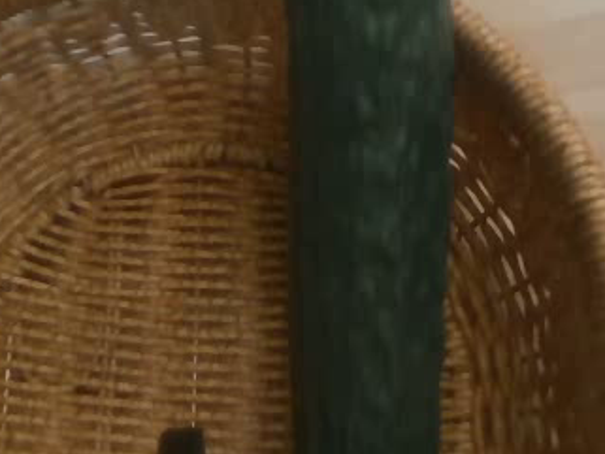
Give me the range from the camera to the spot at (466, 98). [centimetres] 29.5 centimetres
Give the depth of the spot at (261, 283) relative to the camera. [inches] 13.6 inches
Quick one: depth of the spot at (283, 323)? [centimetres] 34.1 centimetres
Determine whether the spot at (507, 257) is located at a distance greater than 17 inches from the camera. no
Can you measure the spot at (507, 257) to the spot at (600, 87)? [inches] 2.8 inches
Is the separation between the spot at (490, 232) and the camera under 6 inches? no
